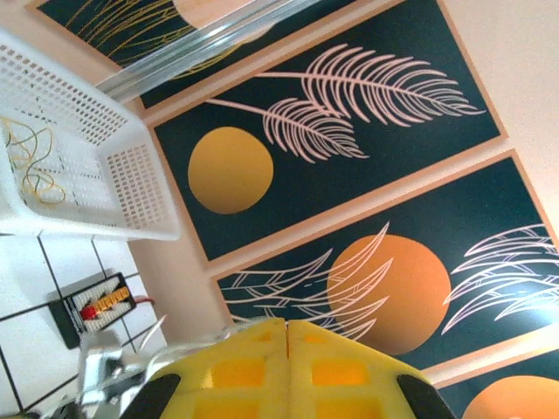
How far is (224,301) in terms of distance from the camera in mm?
708

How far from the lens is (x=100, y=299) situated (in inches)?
19.84

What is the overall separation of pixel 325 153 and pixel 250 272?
0.28 meters

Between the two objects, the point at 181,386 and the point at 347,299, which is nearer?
the point at 181,386

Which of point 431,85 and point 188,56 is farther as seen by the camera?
point 188,56

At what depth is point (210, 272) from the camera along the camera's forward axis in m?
0.71

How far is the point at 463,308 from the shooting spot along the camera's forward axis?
63.7cm

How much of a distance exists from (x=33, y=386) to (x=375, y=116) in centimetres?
65.7

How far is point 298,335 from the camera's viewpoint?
81 mm

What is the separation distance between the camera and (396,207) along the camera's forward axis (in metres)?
0.66

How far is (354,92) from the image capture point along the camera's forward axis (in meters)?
0.67

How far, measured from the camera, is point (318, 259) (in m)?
0.68

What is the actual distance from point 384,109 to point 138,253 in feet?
1.90

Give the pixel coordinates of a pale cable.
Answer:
[175,353]

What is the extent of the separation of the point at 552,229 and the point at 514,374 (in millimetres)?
273

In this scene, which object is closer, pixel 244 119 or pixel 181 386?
pixel 181 386

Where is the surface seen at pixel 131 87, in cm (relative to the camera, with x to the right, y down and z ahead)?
(-30.6, -25.9, 71.7)

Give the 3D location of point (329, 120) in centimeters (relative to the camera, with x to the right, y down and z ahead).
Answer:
(10.1, -17.7, 67.5)
